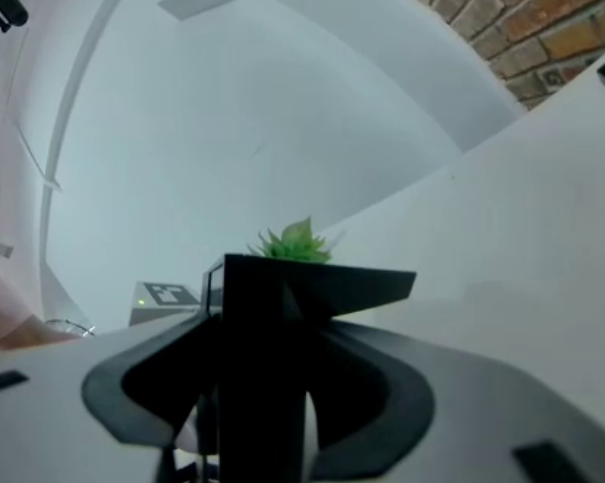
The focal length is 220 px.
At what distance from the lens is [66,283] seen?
1225 mm

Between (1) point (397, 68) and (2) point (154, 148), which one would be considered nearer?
(1) point (397, 68)

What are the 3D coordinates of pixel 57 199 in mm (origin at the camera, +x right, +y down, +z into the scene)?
(-1596, -212, 894)

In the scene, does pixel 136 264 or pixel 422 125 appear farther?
pixel 136 264

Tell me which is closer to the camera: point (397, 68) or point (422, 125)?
point (397, 68)

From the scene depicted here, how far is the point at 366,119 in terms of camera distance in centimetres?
58.7

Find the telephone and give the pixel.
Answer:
(262, 407)

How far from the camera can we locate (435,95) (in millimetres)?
425

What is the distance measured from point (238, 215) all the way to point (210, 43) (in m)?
0.635

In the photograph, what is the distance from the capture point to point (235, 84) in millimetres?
579

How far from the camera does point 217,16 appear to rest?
0.478 meters

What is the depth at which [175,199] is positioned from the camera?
77.5 centimetres

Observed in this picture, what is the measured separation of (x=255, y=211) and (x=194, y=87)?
0.508 m

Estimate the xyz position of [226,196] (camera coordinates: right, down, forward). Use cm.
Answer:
(-26.9, -15.7, 73.9)

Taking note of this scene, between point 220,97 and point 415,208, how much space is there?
0.680 meters

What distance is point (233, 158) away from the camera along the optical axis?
683 millimetres

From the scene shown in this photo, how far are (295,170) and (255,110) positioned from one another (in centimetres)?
23.5

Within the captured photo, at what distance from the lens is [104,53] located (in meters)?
0.526
